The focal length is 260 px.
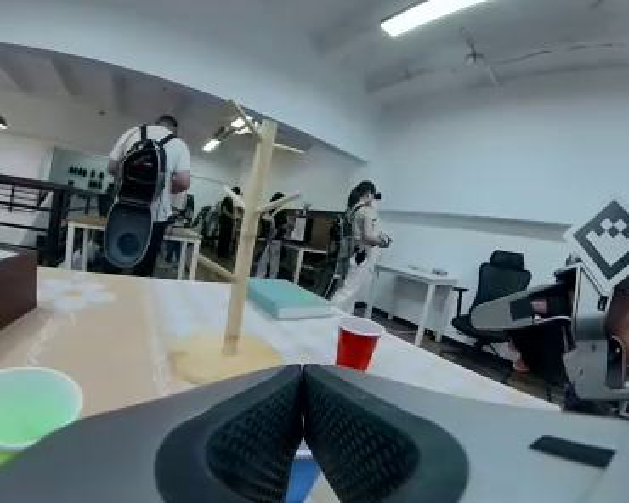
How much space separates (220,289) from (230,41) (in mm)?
3116

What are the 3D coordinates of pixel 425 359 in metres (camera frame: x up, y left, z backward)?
(-0.220, -0.227, -0.488)

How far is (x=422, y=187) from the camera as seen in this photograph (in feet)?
11.263

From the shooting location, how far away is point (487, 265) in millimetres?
2745

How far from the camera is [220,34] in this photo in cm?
228.1

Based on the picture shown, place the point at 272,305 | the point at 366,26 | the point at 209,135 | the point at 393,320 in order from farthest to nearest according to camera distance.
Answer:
the point at 209,135 → the point at 393,320 → the point at 366,26 → the point at 272,305

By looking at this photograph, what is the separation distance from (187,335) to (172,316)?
0.086 meters

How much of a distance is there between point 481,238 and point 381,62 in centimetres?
276.1

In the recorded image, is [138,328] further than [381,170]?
No

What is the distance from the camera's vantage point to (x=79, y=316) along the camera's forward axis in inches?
13.14

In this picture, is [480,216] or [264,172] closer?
[264,172]

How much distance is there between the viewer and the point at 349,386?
0.289 feet

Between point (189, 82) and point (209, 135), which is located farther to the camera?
point (209, 135)

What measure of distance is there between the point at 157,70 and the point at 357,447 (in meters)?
3.210

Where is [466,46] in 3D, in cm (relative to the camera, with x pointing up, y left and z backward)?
(241.1, -185.7, -233.8)

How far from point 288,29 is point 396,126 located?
7.083 feet

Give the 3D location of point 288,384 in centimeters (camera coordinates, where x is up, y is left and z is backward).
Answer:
(-5.2, 1.0, -9.4)

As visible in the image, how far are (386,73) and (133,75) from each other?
340.4 cm

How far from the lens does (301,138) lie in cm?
348.8

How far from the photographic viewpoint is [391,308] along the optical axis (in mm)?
3675

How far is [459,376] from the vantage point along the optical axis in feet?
1.407

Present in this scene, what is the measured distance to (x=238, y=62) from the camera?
2504mm

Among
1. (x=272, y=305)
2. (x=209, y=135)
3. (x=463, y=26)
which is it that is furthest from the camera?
(x=209, y=135)
